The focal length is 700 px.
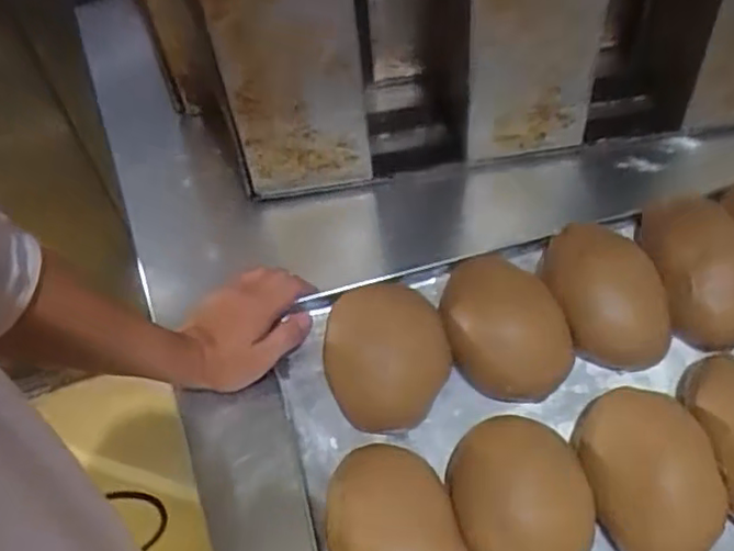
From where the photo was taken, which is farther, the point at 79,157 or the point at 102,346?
the point at 79,157

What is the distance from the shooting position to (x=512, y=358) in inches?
23.16

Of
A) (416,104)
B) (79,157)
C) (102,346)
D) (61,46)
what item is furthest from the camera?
(79,157)

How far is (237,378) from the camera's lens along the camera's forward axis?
0.614 metres

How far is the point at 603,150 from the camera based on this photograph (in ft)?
2.457

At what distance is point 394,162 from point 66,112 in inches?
26.80

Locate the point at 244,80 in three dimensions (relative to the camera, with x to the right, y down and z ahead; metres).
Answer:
(-0.113, -0.180, 0.651)

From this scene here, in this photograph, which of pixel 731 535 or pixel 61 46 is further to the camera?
pixel 61 46

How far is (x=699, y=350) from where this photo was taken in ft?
1.997

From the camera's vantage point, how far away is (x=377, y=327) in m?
0.600

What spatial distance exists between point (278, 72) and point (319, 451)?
13.28 inches

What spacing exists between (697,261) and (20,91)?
1058 mm

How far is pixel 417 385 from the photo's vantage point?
58.6 centimetres

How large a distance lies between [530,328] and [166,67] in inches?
20.08

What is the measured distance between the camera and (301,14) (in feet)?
1.932

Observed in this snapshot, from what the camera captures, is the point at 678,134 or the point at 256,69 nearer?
the point at 256,69

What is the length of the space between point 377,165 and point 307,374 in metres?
0.262

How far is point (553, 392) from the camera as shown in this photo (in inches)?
23.30

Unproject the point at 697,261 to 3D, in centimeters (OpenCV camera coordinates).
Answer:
(28.6, -1.2, 61.0)

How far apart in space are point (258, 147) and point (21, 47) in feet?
2.025

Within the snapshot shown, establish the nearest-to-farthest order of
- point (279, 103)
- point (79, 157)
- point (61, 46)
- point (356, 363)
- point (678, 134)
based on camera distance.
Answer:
point (356, 363) < point (279, 103) < point (678, 134) < point (61, 46) < point (79, 157)

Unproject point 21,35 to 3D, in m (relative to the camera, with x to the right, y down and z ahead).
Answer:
(-0.533, -0.369, 1.087)

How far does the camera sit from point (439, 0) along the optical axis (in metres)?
0.702
